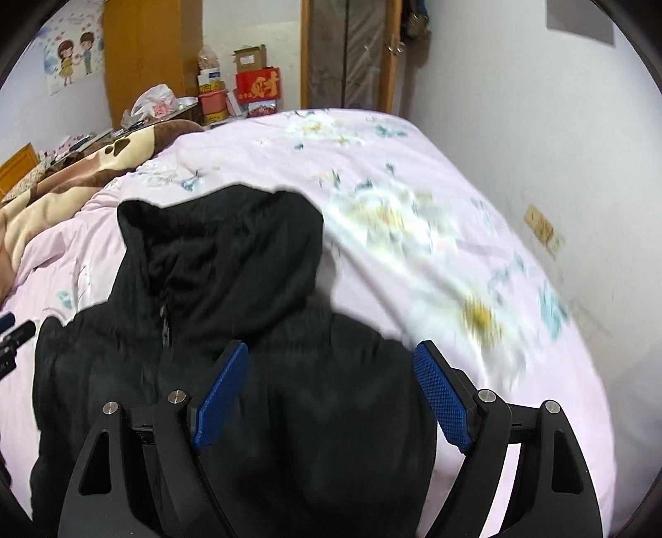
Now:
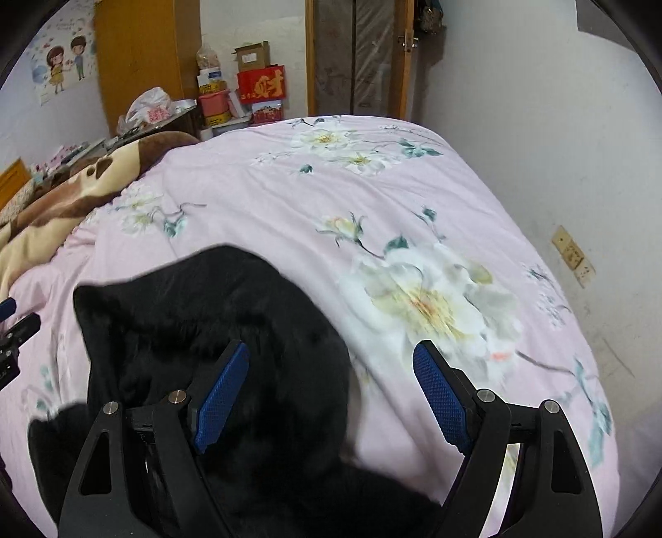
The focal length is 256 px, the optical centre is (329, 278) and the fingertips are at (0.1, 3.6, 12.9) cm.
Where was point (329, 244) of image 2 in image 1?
[315, 187]
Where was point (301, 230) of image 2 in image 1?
[294, 180]
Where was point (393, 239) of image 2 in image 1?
[362, 183]
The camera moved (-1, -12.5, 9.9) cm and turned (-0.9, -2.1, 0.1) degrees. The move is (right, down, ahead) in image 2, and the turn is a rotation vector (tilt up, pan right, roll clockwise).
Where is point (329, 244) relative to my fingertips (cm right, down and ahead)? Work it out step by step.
Same point in image 1: (315, 187)
Lens distortion: too large to triangulate
Depth ≈ 33.6 cm
Right of the camera = (x - centre x) × depth / focal length = (329 - 329) × 33.6 / 256 = 0.0 cm
Down from the camera = (y - centre y) × depth / focal length = (244 - 278) × 33.6 / 256 = -4.5 cm
From the fingertips = (right, down, depth) - fingertips = (0.0, -4.5, 33.6) - (0.1, 3.6, 12.9) = (-0.1, -8.1, 20.7) cm
Between the fingers? no
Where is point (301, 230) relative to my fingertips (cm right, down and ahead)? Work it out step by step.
Same point in image 1: (294, 180)
Lens distortion: too large to triangulate
Depth ≈ 35.9 cm
Right of the camera = (x - centre x) × depth / focal length = (301 - 329) × 35.9 / 256 = -3.9 cm
Down from the camera = (y - centre y) × depth / focal length = (230 - 278) × 35.9 / 256 = -6.7 cm
From the fingertips = (right, down, depth) - fingertips = (-3.9, -6.7, 35.9) - (0.1, 3.6, 12.9) = (-4.0, -10.3, 23.0) cm
Between the fingers? no
